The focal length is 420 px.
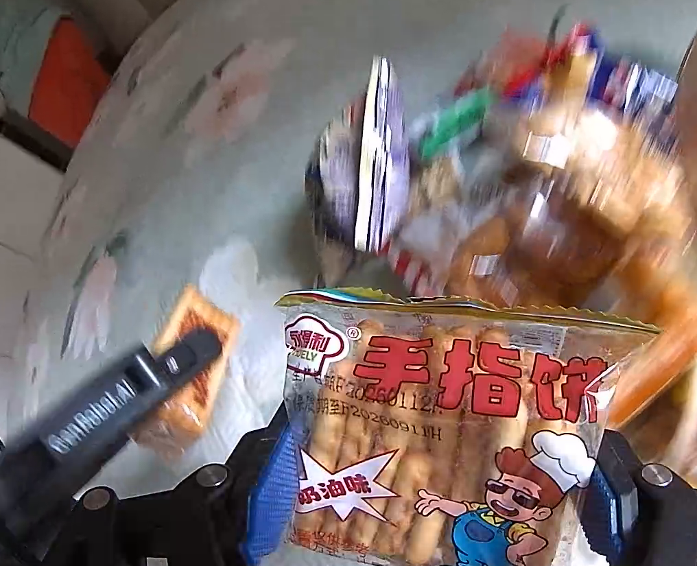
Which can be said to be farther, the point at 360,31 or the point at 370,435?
the point at 360,31

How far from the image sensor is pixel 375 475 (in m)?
0.088

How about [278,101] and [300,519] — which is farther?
[278,101]

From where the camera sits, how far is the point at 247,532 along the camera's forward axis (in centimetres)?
6.8

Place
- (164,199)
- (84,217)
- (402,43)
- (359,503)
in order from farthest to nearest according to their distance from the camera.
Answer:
1. (84,217)
2. (164,199)
3. (402,43)
4. (359,503)

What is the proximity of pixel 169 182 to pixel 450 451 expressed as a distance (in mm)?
509

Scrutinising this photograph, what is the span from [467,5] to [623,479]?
408 millimetres

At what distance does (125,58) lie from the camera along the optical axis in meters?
1.134

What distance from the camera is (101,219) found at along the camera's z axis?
1.999ft

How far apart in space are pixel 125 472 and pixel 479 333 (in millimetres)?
414

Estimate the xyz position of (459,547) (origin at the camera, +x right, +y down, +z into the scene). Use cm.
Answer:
(2.1, 5.7, 7.6)

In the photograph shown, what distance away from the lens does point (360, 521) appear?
0.281 feet

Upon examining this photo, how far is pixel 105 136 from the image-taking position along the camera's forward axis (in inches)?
32.21

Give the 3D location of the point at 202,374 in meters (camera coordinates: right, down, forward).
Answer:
(-0.059, 0.036, 0.160)

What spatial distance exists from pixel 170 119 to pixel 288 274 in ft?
1.443

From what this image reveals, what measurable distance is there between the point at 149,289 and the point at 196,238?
0.087 meters

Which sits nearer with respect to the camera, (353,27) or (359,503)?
(359,503)

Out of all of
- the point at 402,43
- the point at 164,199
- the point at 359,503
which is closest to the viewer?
the point at 359,503

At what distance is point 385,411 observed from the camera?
0.299 feet

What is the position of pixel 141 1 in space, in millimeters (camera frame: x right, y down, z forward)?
(-752, -919, 1071)

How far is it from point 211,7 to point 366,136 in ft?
2.759

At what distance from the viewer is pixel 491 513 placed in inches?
2.97

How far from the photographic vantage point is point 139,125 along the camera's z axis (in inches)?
26.75
